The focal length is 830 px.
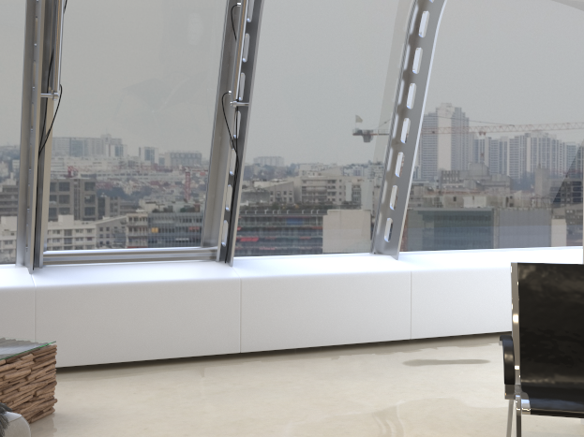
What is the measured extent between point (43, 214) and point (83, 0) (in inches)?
60.8

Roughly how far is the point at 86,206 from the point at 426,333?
9.92 ft

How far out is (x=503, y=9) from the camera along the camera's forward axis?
23.5 ft

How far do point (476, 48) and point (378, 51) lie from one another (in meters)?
0.97

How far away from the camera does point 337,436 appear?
4.51m

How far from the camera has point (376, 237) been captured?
24.3ft

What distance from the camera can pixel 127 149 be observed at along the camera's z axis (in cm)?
621

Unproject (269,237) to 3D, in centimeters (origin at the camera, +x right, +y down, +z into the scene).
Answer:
(-19, 16, 698)

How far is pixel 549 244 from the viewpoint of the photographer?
8.33m

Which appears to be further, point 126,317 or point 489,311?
point 489,311

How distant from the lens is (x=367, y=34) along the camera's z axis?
6742 millimetres

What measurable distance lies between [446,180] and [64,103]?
3486 mm

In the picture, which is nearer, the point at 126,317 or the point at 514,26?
the point at 126,317

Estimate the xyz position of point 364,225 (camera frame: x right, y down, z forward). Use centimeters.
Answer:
(63, 6, 734)

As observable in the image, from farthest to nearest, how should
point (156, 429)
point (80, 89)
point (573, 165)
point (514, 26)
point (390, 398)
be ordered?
1. point (573, 165)
2. point (514, 26)
3. point (80, 89)
4. point (390, 398)
5. point (156, 429)

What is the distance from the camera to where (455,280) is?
23.7ft

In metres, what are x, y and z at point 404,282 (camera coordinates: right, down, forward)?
(0.93, 0.53, 7.01)

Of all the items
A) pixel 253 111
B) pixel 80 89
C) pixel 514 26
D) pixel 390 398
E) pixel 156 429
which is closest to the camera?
pixel 156 429

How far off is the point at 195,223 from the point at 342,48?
6.04ft

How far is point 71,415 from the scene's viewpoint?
4811 mm

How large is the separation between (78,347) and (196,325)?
0.89m

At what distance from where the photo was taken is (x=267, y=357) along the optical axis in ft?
21.3

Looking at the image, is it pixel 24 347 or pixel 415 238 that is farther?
pixel 415 238
